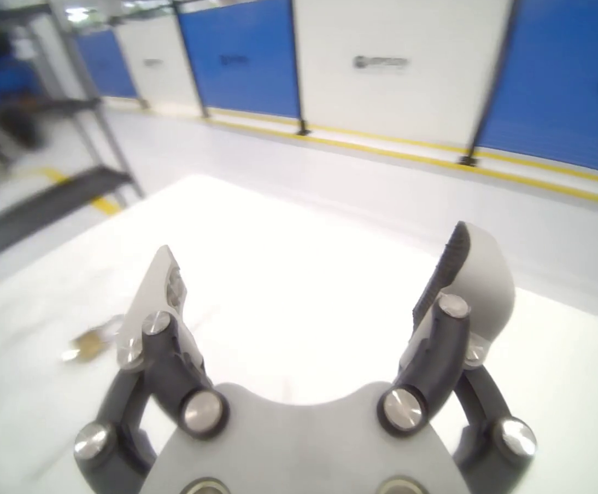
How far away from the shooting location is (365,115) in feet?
6.871

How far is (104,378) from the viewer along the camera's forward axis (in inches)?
13.65

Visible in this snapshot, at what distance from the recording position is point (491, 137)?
1640 mm

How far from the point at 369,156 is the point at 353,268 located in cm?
177.0

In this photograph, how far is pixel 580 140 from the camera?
4.448 ft

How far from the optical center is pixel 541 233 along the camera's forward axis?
4.055 ft

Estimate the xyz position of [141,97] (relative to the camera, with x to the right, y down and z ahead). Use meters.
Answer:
(-2.276, -2.152, 3.698)

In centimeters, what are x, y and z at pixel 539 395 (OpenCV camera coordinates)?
(26.9, 16.8, 27.1)

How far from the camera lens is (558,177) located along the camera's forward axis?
58.73 inches

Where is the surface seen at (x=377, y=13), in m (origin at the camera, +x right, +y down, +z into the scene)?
(0.519, -1.557, 1.586)

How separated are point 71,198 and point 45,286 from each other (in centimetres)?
88.7

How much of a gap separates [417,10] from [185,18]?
7.495 feet

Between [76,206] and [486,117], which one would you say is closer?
[76,206]

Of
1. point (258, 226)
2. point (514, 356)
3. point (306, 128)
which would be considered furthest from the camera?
point (306, 128)

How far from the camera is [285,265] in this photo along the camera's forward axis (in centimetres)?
45.9

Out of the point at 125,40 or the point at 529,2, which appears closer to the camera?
the point at 529,2

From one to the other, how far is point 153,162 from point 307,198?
1694 millimetres

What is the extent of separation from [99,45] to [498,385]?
5.355 meters

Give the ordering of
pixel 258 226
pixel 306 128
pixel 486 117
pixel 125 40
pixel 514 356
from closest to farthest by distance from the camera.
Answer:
pixel 514 356
pixel 258 226
pixel 486 117
pixel 306 128
pixel 125 40

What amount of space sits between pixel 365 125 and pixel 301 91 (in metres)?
0.679

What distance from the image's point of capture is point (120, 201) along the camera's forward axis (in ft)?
5.743

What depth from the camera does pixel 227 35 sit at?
2322 mm

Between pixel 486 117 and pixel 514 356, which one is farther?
pixel 486 117
